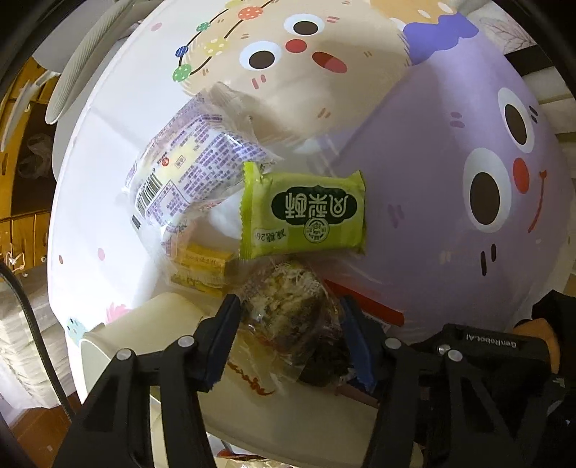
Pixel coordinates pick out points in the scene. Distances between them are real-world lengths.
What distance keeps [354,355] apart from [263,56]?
186mm

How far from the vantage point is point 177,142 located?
0.315ft

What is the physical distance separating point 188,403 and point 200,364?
0.84 inches

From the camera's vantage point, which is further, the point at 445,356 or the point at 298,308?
the point at 298,308

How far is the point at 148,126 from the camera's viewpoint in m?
0.129

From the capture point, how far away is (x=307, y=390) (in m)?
0.143

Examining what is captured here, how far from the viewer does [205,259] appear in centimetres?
12.9

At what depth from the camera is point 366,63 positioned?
0.107 metres

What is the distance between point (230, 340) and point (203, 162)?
0.084m

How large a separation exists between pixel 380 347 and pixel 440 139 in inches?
5.40

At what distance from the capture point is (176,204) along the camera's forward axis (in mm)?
101

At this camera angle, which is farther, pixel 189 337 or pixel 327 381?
pixel 327 381

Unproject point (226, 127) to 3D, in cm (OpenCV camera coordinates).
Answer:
(-3.0, -5.7, 9.6)

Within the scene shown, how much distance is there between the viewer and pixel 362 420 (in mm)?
138

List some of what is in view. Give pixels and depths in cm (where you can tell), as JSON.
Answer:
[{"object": "green packet", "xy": [306, 212], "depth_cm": 10.7}, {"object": "clear-wrapped oat snack", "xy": [284, 306]}, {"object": "purple-printed packet", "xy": [187, 172], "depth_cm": 9.8}, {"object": "cartoon table cover", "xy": [449, 143], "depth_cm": 11.3}]

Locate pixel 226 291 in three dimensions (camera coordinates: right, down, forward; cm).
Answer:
(-3.9, 3.0, 13.6)

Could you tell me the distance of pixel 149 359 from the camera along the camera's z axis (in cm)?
6.7
